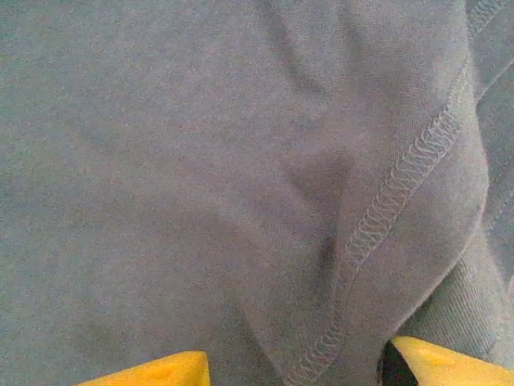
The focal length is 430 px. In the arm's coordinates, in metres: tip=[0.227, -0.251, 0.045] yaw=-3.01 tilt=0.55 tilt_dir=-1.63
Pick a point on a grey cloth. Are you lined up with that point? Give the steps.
Grey cloth: pixel (274, 157)
Where the gripper would land: (285, 332)
Gap right in the picture: about -0.002 m
Gap up in the picture: about 0.052 m
Picture right, in the arm's axes = (cos(yaw), sin(yaw)) = (cos(-3.01), sin(-3.01)) = (-0.991, -0.131)
Picture up, in the arm's axes = (-sin(yaw), cos(yaw)) = (0.131, -0.991)
Move = gap right * picture right + gap up * picture up = -0.002 * (-0.991, -0.131) + 0.052 * (0.131, -0.991) = (0.009, -0.051) m
New position = tip + move = (0.227, -0.251) + (0.009, -0.051) = (0.236, -0.302) m
Length of the move = sqrt(0.009^2 + (-0.051)^2) = 0.052 m
Lined up (within 0.02 m)? 0.052 >= 0.02, so no
